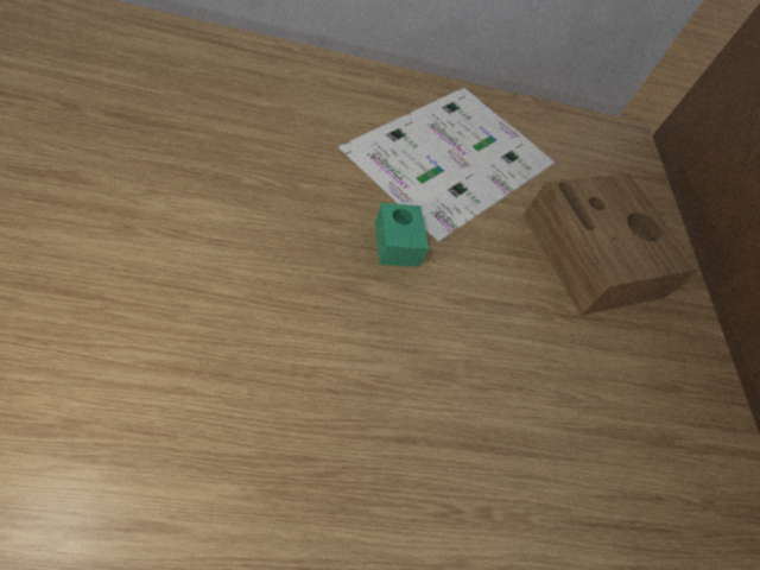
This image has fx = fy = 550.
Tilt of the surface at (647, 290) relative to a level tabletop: 90°
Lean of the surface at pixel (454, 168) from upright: 90°
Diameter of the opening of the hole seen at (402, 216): 0.027 metres
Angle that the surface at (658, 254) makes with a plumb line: 90°
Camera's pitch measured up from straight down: 36°
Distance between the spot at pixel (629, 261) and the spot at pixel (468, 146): 0.312 metres
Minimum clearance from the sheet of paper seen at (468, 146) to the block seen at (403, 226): 0.009 metres
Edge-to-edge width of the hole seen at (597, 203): 0.024 metres
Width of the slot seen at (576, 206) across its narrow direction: 0.019 metres
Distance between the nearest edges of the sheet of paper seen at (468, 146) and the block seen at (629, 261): 0.041 metres
